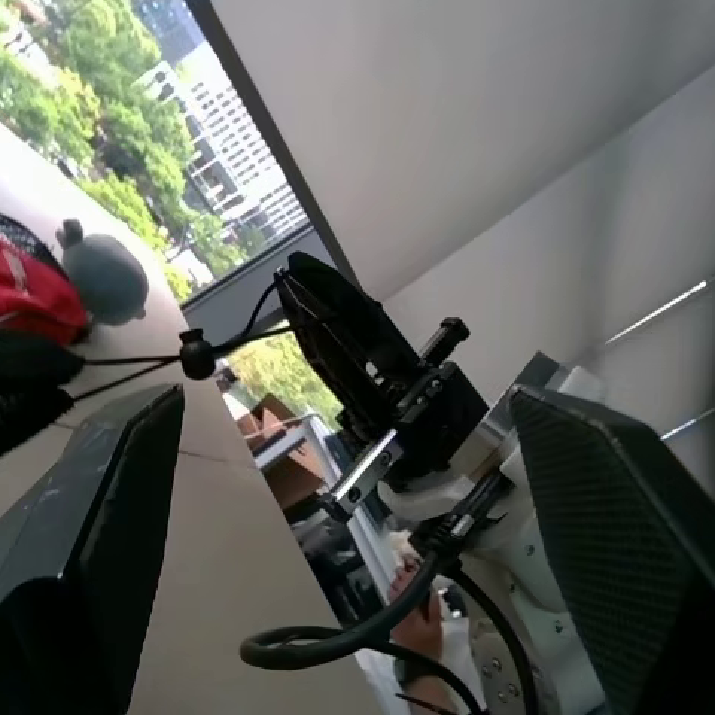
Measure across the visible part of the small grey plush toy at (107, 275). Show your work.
Physical span ≈ 9.2 cm
Edges: (77, 221), (131, 318)
Span in pixels = √((131 - 77)² + (318 - 221)²) = 111 px
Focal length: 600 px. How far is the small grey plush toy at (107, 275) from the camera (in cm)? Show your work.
Distance = focal length × physical span / span in pixels = 600 × 9.2 / 111 = 49.7 cm
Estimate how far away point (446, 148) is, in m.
0.84
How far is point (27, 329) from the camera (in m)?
0.39
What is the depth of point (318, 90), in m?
0.73
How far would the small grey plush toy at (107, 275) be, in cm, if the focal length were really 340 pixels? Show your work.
Distance = focal length × physical span / span in pixels = 340 × 9.2 / 111 = 28.2 cm
